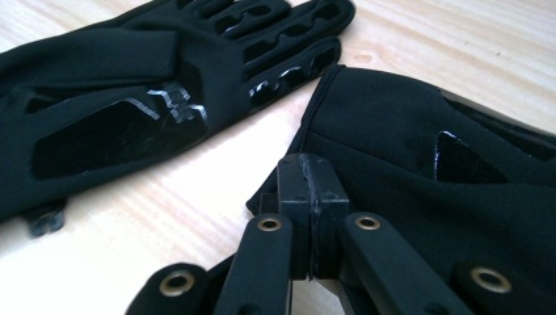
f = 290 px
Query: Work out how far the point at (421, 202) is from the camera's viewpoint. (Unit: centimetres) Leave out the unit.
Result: 9.3
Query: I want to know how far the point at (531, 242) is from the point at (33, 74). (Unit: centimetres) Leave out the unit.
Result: 19.9
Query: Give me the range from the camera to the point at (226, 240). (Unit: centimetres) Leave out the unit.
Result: 10.8
